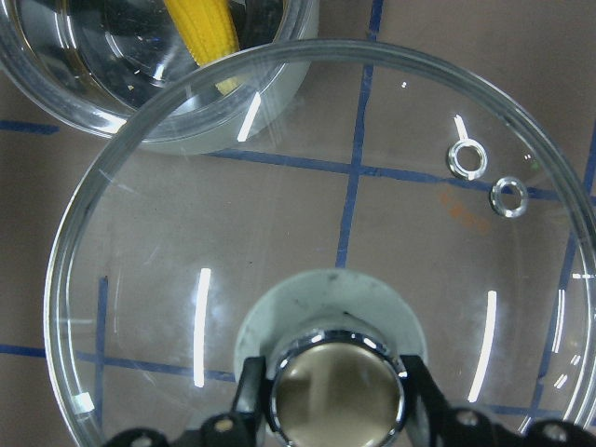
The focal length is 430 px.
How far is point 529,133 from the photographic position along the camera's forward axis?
0.19m

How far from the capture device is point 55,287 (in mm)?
184

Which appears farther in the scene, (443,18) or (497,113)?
(443,18)

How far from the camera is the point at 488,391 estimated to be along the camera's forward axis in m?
0.46

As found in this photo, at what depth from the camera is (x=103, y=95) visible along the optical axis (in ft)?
1.15

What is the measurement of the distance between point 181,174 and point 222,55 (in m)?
0.14

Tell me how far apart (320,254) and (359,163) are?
10.1 cm

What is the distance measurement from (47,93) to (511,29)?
1.338ft

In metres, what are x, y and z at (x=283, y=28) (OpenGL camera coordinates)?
(-0.011, 0.136, -0.302)

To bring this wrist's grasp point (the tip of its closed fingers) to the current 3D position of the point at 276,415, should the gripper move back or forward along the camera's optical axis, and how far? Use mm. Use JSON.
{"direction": "back", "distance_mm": 28}

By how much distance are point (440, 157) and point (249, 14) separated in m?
0.23

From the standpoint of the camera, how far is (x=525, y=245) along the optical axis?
44.2 centimetres

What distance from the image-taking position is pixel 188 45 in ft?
1.13

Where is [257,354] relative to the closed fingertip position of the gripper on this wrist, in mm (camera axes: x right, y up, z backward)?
(-27, 11, 5)

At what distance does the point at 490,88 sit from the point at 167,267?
1.173 ft

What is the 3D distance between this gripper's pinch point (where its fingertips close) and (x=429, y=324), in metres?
0.32

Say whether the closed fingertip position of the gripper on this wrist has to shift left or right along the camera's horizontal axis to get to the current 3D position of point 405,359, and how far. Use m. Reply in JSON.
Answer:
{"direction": "right", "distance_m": 0.025}

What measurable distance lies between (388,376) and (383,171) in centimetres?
32.3

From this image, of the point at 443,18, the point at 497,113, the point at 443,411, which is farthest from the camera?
the point at 443,18

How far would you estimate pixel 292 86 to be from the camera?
36.8cm

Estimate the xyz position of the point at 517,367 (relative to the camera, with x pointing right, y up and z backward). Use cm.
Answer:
(23.1, -15.3, -45.9)

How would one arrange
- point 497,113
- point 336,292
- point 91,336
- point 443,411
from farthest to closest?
1. point 91,336
2. point 497,113
3. point 336,292
4. point 443,411

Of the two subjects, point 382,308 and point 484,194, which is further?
point 484,194

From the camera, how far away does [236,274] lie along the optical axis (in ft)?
1.47

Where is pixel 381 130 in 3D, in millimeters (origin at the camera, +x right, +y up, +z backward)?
(81, 92, -429)

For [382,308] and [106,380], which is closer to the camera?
[382,308]

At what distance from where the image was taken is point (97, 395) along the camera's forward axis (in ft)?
1.52
